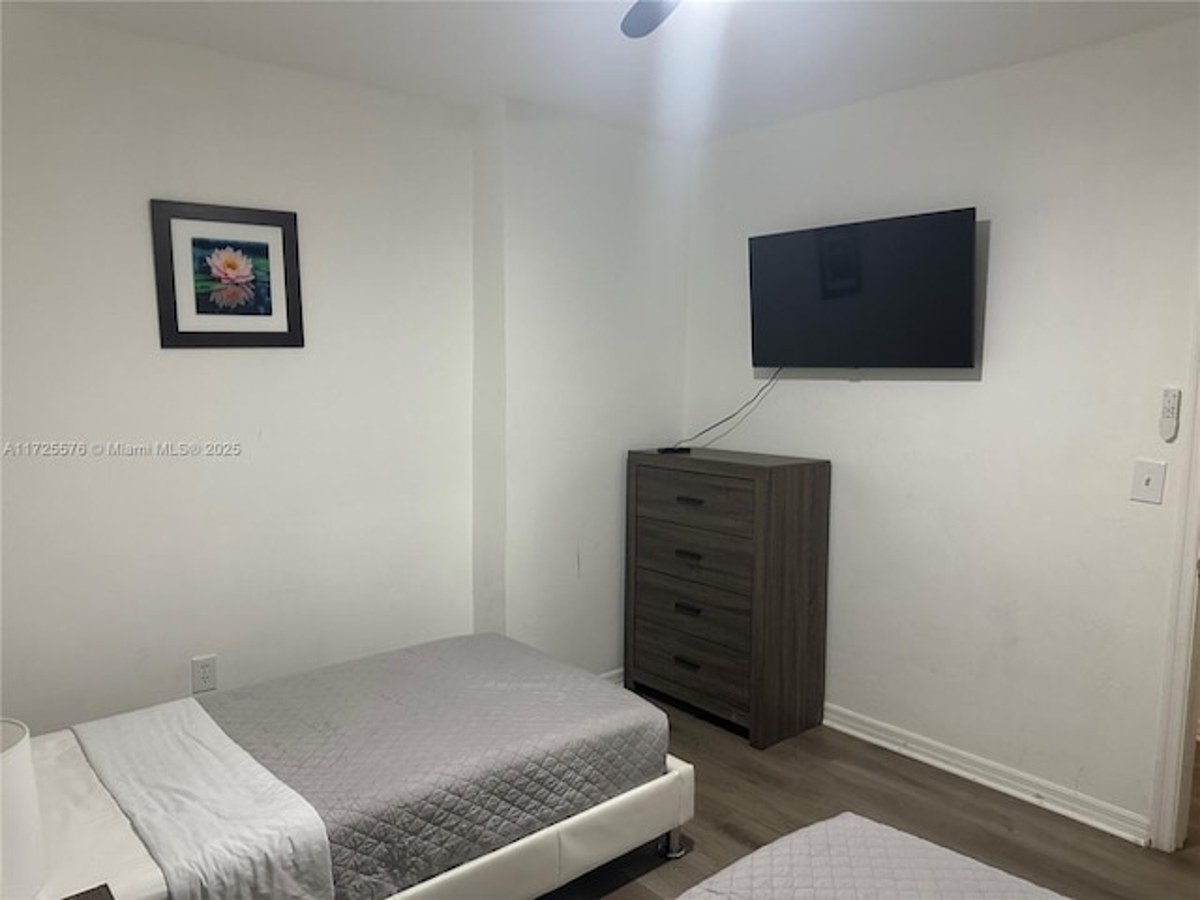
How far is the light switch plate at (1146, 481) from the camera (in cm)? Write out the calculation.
Edges: (1150, 459), (1145, 503)
True span: about 13.4 cm
Span in the image = sqrt((1150 - 1145)^2 + (503 - 459)^2) = 44 px
Focal length: about 820 px
Depth = focal length * true span / span in the image = 820 * 13.4 / 44 = 249.7 cm
